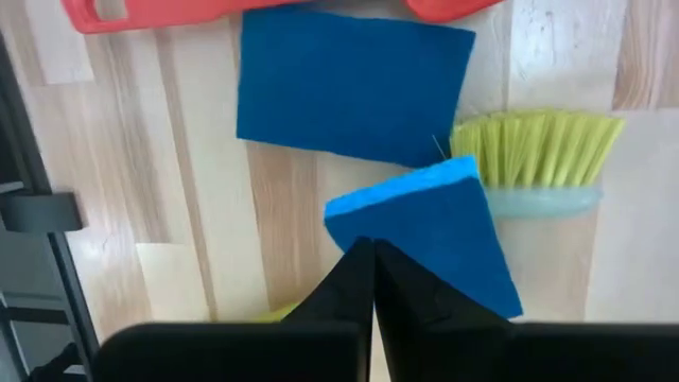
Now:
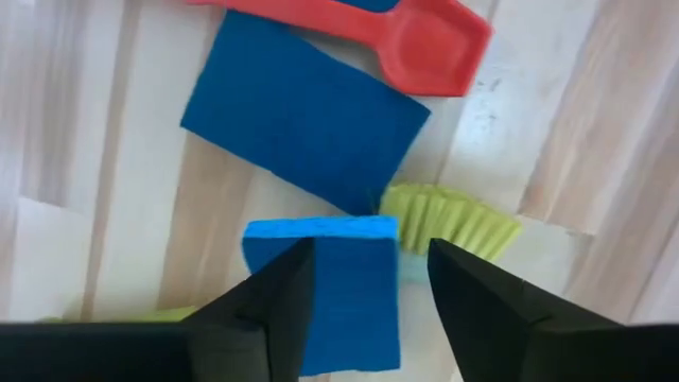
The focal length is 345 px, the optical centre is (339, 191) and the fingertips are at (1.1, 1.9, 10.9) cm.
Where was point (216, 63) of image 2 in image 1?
[250, 66]
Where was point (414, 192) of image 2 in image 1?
[483, 124]
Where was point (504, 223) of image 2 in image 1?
[600, 122]
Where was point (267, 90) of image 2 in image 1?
[303, 74]
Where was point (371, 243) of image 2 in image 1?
[452, 187]
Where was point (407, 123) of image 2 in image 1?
[453, 55]
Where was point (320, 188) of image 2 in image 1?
[382, 152]
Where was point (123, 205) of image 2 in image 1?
[214, 225]
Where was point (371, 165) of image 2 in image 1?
[428, 111]
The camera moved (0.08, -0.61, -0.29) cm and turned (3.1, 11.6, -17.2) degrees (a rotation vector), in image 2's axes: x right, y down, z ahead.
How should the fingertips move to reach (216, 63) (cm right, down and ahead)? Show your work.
Match in image 1: (250, 66)
Lens distortion: small
With the camera's turn undone = (250, 66) rotated by (-3.1, -11.6, 17.2) degrees = (216, 47)
Shift in y = 47 − 63 = -16 px
Pixels from centre = 47 − 191 = -144 px
Depth = (focal length × move down − pixels from centre × move ahead) / shift = (345 × (-0.61) − (-144) × (-0.29)) / (-16) = (-210.45 − 41.76) / (-16) = -252.21 / (-16) = 15.8 cm
Right of the camera = (x − centre x) × depth / focal length = (216 − 339) × 15.8 / 345 = -5.6 cm
Down from the camera = (y − centre y) × depth / focal length = (63 − 191) × 15.8 / 345 = -5.9 cm
Offset = (right, down, depth) − fingertips = (-5.6, -5.9, 15.8) − (1.1, 1.9, 10.9) = (-6.7, -7.8, 4.9) cm
Between the fingers? no
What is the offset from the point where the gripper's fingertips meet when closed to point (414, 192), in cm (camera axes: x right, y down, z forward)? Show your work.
Match in image 1: (483, 124)
Lens distortion: small
With the camera's turn undone = (483, 124) rotated by (-3.1, -11.6, 17.2) degrees = (416, 179)
Shift in y = 179 − 192 = -13 px
Pixels from centre = 179 − 191 = -12 px
Depth = (focal length × move down − pixels from centre × move ahead) / shift = (345 × (-0.61) − (-12) × (-0.29)) / (-13) = (-210.45 − 3.48) / (-13) = -213.93 / (-13) = 16.5 cm
Right of the camera = (x − centre x) × depth / focal length = (414 − 339) × 16.5 / 345 = 3.6 cm
Down from the camera = (y − centre y) × depth / focal length = (192 − 191) × 16.5 / 345 = 0.0 cm
Offset = (right, down, depth) − fingertips = (3.6, 0.0, 16.5) − (1.1, 1.9, 10.9) = (2.5, -1.9, 5.6) cm
Between the fingers? no
